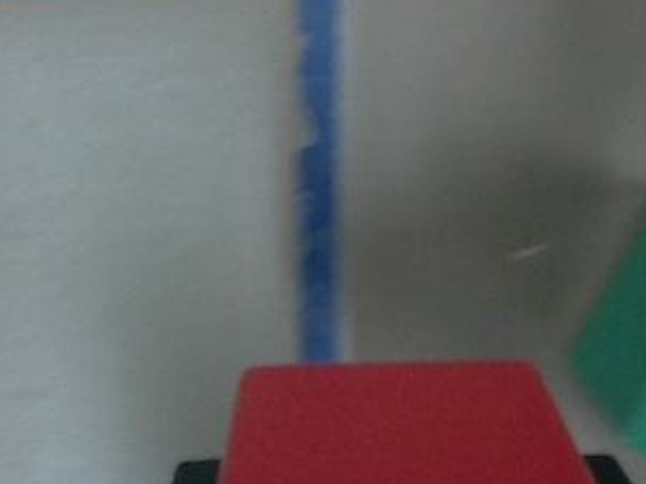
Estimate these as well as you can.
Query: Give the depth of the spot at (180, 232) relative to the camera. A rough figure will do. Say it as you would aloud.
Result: twenty-six centimetres
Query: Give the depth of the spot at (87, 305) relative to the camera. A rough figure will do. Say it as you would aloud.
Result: twenty-seven centimetres
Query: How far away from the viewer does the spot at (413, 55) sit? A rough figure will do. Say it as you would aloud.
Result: twenty-five centimetres
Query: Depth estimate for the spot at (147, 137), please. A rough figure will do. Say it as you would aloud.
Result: twenty-six centimetres
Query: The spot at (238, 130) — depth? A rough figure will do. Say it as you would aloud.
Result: twenty-six centimetres
